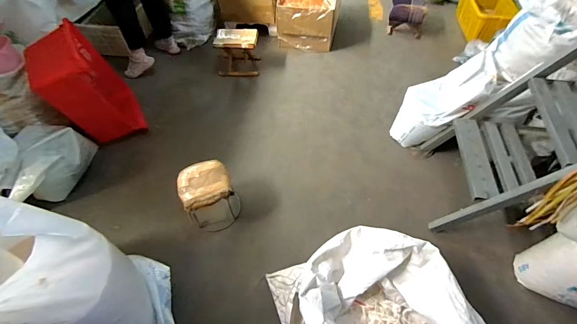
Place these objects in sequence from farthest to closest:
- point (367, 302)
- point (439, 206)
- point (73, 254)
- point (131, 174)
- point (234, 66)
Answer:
point (234, 66) → point (131, 174) → point (439, 206) → point (367, 302) → point (73, 254)

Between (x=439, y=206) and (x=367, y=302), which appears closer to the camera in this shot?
(x=367, y=302)

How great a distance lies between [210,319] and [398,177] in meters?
1.13

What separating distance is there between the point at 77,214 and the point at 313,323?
3.993ft

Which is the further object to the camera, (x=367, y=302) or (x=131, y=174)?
(x=131, y=174)

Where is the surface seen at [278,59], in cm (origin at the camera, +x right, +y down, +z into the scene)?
(-7.2, -71.9, 217.2)

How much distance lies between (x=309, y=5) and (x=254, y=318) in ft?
6.18

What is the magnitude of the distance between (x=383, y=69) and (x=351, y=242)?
1231 mm

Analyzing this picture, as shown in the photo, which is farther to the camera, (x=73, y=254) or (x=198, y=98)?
(x=198, y=98)

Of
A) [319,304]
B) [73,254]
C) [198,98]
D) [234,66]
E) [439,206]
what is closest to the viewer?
[73,254]

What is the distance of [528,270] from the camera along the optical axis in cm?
129.4

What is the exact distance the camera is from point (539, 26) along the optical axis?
1.34m

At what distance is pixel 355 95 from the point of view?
2.01 m

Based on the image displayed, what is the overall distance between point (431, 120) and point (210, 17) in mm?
1639

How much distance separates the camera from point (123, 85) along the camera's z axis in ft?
6.33

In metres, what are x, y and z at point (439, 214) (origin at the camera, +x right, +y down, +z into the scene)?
(0.738, 0.257, 1.507)

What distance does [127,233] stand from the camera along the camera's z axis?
4.931 feet

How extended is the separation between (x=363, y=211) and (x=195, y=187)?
0.83 m

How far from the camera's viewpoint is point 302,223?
156.1 centimetres

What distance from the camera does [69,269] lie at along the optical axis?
80.1 cm

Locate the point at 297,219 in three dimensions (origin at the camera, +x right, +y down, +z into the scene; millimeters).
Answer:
(45, 290, 1572)

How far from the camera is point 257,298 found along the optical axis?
1.35 metres

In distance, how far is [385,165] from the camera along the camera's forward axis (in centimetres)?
168.8
